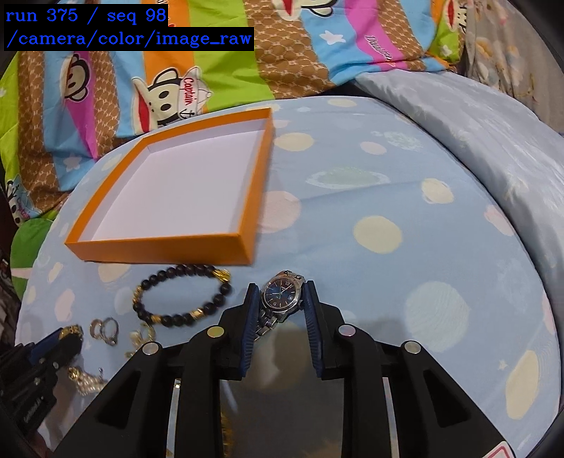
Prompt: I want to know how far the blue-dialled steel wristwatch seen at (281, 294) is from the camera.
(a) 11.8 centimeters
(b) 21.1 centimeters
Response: a

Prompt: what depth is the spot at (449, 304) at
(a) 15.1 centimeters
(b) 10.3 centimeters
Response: b

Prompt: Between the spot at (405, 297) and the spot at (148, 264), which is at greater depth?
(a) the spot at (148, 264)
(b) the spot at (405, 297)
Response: a

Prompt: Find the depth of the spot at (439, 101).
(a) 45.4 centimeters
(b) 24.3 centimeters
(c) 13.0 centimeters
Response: b

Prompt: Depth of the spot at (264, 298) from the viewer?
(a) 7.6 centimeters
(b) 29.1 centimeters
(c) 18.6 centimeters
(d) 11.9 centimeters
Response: d

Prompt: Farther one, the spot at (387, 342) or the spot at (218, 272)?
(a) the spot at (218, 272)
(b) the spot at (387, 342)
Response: a

